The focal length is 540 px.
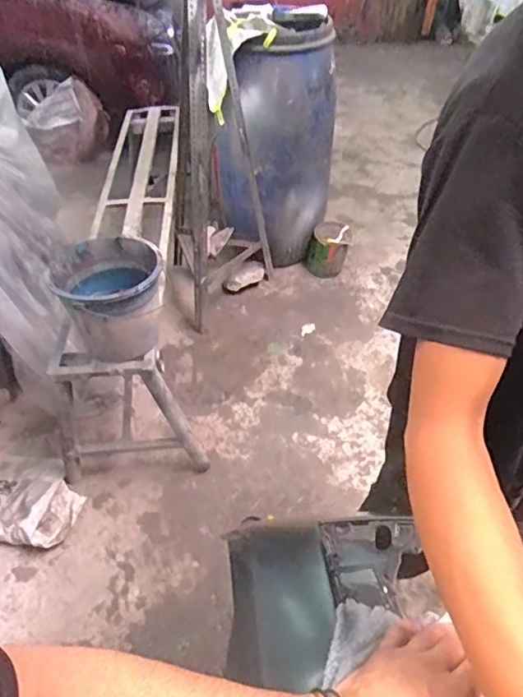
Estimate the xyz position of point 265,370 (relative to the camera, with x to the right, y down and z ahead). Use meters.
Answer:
(0.014, 0.083, 2.029)

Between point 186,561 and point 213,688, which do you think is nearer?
point 213,688

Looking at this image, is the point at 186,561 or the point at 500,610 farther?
the point at 186,561

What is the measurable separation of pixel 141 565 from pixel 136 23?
2.178 meters

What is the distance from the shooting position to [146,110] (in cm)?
213.3

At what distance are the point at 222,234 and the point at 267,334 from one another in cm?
44.5

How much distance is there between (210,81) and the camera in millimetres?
1745

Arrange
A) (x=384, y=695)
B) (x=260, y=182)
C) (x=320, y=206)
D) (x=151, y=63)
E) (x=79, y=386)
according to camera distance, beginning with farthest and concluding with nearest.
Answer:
(x=151, y=63)
(x=320, y=206)
(x=260, y=182)
(x=79, y=386)
(x=384, y=695)

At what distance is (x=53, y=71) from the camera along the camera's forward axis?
222.2 centimetres

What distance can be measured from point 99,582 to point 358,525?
0.969 meters

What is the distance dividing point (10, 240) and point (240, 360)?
0.920 m

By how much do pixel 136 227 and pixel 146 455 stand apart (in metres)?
0.722

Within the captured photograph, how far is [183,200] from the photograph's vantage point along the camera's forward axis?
201.2cm

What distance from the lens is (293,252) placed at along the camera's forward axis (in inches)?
91.37

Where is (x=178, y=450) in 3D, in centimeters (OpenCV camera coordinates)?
(-26.6, 32.6, 170.4)

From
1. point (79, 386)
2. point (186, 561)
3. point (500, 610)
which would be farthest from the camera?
point (79, 386)

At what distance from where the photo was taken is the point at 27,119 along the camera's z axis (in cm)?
238.4

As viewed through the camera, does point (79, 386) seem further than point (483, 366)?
Yes

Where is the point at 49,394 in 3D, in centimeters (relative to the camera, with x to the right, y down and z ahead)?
(-66.1, 14.5, 167.3)

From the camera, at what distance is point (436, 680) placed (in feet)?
1.365

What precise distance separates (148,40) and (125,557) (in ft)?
7.376

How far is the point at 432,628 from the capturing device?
469 millimetres

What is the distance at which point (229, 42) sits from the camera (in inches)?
58.71
